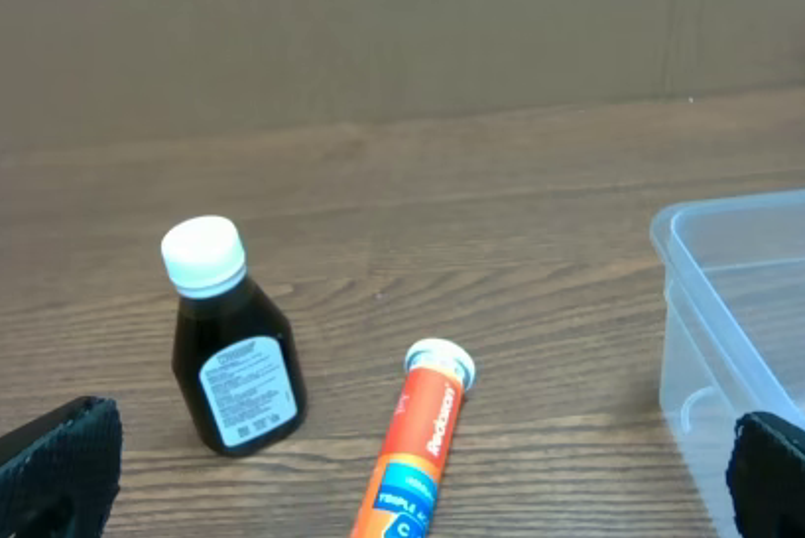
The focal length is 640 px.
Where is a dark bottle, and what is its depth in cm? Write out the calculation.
Position in the image: (235, 357)
Opposite edges: (174, 347), (287, 321)
Span in pixels = sqrt((287 - 174)^2 + (347 - 321)^2) = 116 px
True span ≈ 4.7 cm
Depth = focal length * true span / span in pixels = 640 * 4.7 / 116 = 25.9 cm
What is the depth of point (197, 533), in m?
0.263
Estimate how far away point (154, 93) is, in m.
0.596
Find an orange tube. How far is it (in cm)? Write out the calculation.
Position in the image: (402, 495)
Opposite edges: (384, 447), (443, 466)
Span in pixels = sqrt((443 - 384)^2 + (466 - 447)^2) = 62 px
True span ≈ 2.5 cm
Depth = focal length * true span / span in pixels = 640 * 2.5 / 62 = 25.8 cm
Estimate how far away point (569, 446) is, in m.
0.285
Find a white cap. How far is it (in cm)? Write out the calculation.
Position in the image: (205, 255)
Opposite edges: (191, 219), (216, 293)
Span in pixels = sqrt((216 - 191)^2 + (293 - 219)^2) = 78 px
True span ≈ 3.2 cm
Depth = focal length * true span / span in pixels = 640 * 3.2 / 78 = 26.3 cm
